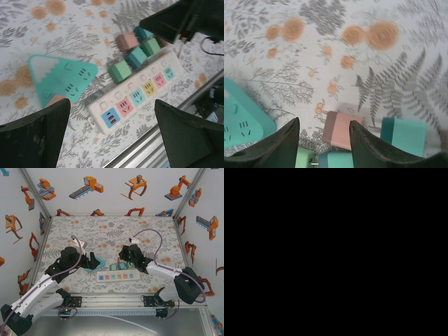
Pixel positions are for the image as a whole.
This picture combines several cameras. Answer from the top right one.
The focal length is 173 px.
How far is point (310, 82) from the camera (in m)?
0.27
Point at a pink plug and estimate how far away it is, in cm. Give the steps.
Location: (343, 127)
Edge pixels: (337, 146), (346, 114)
Apparent size = √((346 - 337)² + (146 - 114)²) = 33 px
Real size ≈ 4.0 cm
Distance from the camera = focal length · real size / apparent size = 173 · 4.0 / 33 = 21.0 cm
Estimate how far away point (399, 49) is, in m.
0.22
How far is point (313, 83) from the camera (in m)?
0.26
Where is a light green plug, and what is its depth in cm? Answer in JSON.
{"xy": [304, 165], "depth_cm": 22.5}
